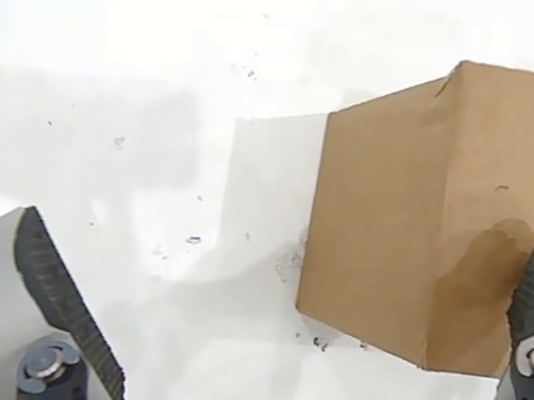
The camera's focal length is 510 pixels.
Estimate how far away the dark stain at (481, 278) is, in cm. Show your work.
True span ≈ 4.0 cm
Edges: (459, 369), (494, 227)
Span in the image = sqrt((494 - 459)^2 + (369 - 227)^2) = 146 px
Distance from the camera = focal length * true span / span in the image = 510 * 4.0 / 146 = 14.0 cm
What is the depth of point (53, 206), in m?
0.157
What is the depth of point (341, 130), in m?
0.189
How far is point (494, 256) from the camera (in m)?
0.139
